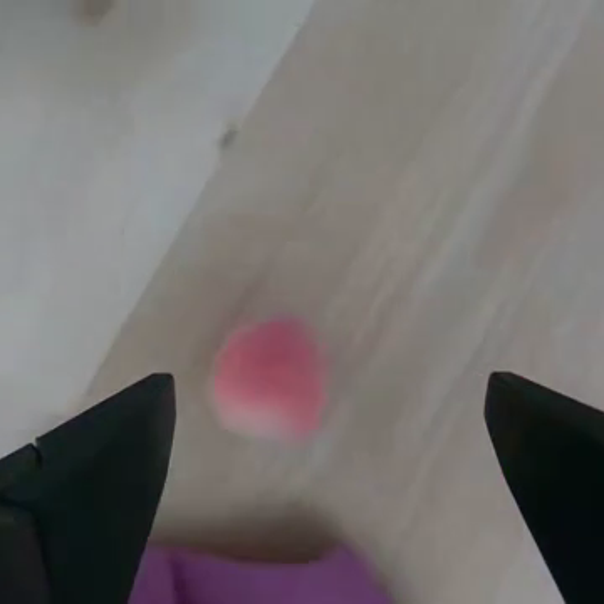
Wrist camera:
<question>Along the gripper's forward direction, how far do the fingertips have left to the purple cloth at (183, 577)? A rough figure will do. Say it as you would aloud.</question>
<answer>Seventeen millimetres</answer>
<question>From the hand camera, give the purple cloth's vertical offset from the gripper centerline. A rough figure will do. Say it as you would aloud.</question>
<answer>Down sixty-five millimetres</answer>
<question>How far laterally do the gripper fingers have to travel to be aligned with the purple cloth? A rough figure will do. Say it as you would aloud.</question>
<answer>Left thirty-eight millimetres</answer>
